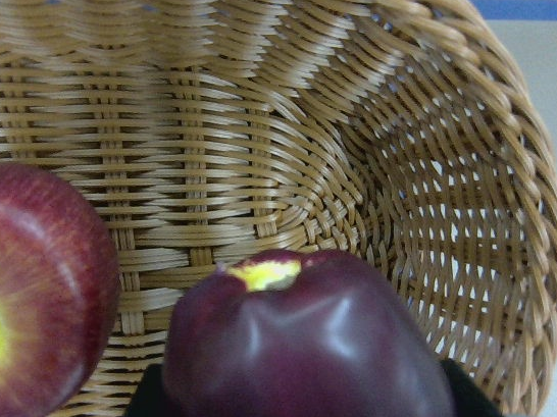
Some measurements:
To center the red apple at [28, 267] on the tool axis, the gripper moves 7.2 cm left and 4.6 cm up.
